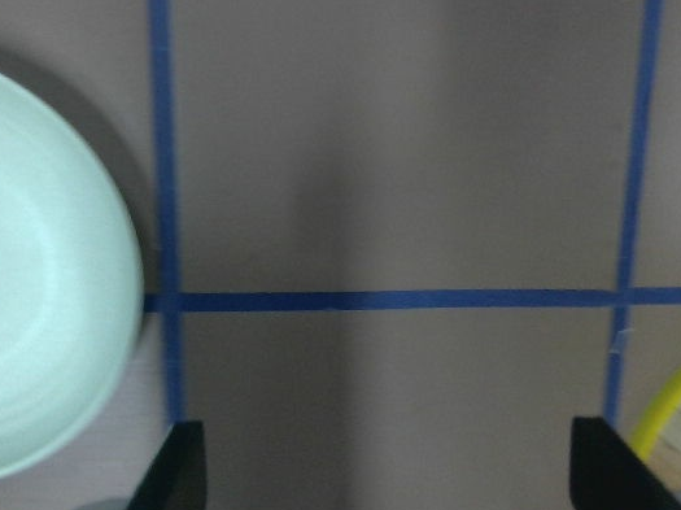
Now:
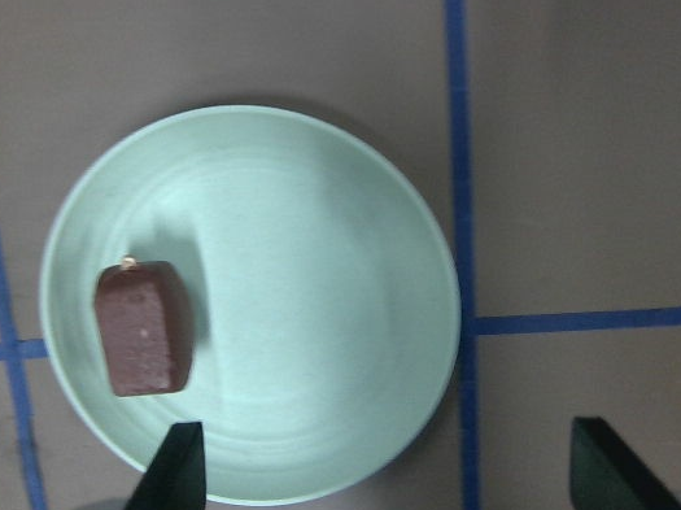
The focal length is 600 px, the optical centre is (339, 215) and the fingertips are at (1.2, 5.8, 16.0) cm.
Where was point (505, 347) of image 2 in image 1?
[211, 325]
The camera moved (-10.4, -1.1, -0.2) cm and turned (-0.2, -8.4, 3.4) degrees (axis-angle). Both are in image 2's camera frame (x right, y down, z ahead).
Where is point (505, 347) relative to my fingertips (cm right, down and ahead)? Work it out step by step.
Match in image 1: (211, 325)
Lens distortion: small
With the camera's turn undone = (211, 325) rotated by (0.2, 8.4, -3.4) degrees = (307, 325)
Parallax in x = 307 - 505 = -198 px
Pixels from centre = 307 - 339 = -32 px
Depth = (focal length * move right - pixels from centre * move ahead) / parallax = (600 * (-10.4) - (-32) * (-0.2)) / (-198) = (-6240 - 6.4) / (-198) = -6246.4 / (-198) = 31.5 cm
Right of the camera = (x - centre x) * depth / focal length = (505 - 339) * 31.5 / 600 = 8.7 cm
Down from the camera = (y - centre y) * depth / focal length = (347 - 215) * 31.5 / 600 = 6.9 cm
From the fingertips = (right, down, depth) - fingertips = (8.7, 6.9, 31.5) - (1.2, 5.8, 16.0) = (7.5, 1.1, 15.5) cm
If I closed now, would that point be between the fingertips? no
